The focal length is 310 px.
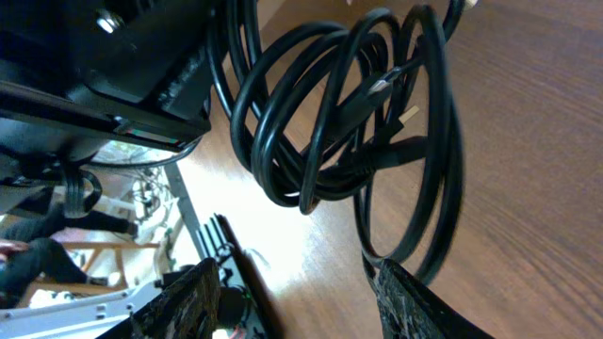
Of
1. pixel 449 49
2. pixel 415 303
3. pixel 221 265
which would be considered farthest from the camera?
pixel 221 265

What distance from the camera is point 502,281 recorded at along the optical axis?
0.34 m

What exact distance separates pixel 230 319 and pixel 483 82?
0.51 metres

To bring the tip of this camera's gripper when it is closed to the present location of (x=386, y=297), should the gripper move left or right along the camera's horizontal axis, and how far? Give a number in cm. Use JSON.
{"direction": "right", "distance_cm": 2.4}

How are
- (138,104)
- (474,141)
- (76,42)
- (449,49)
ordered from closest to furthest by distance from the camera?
(76,42) < (138,104) < (474,141) < (449,49)

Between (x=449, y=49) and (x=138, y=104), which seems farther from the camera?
(x=449, y=49)

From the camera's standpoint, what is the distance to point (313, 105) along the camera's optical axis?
1.982 ft

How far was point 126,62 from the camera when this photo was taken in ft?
0.34

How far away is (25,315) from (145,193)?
2349 mm

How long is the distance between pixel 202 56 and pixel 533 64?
0.45m

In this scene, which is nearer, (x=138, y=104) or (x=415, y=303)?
(x=415, y=303)

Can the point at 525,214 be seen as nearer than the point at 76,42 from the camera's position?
No

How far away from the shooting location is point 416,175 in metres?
0.44

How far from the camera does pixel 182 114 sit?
0.14 meters

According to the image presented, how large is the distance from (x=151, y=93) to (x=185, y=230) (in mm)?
2058

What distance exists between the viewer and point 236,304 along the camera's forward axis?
47.5 cm

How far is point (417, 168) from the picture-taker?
17.34 inches

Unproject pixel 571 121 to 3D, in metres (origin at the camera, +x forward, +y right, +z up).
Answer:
(0.354, 0.318, 0.055)

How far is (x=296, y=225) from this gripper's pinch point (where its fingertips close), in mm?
438

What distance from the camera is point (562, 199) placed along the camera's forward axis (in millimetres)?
334

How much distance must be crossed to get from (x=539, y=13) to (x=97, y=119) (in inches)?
21.35

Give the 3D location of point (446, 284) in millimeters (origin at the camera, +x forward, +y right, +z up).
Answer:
(369, 178, -142)

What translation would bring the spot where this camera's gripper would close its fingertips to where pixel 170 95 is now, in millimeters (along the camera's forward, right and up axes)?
(33, -54, 65)

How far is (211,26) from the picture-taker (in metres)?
0.12

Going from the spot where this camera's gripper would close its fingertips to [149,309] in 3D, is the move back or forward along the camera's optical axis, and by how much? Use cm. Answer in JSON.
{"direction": "back", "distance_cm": 3.2}

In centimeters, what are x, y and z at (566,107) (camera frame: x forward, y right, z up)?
(36.1, 31.9, 7.2)

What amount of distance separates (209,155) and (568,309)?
68.4 centimetres
